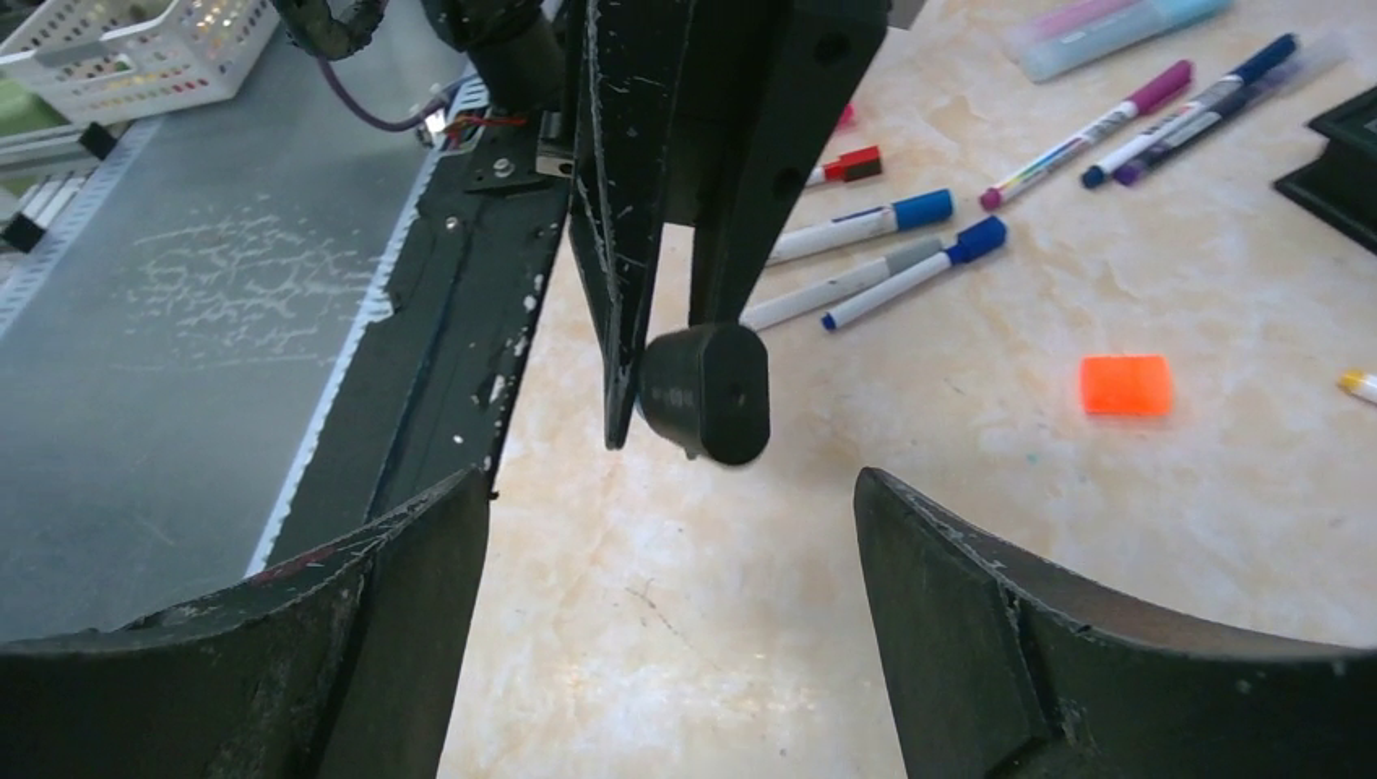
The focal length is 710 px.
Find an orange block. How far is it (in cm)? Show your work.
Pixel: (1126, 380)
Endpoints: (1126, 356), (1126, 414)
Span in the image = 414 - 356 = 58 px
Actual span ≈ 2.6 cm
Depth = focal length · actual span / span in the image = 710 · 2.6 / 58 = 31.8 cm
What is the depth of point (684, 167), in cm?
20.3
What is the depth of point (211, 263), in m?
0.530
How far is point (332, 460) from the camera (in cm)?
39.6
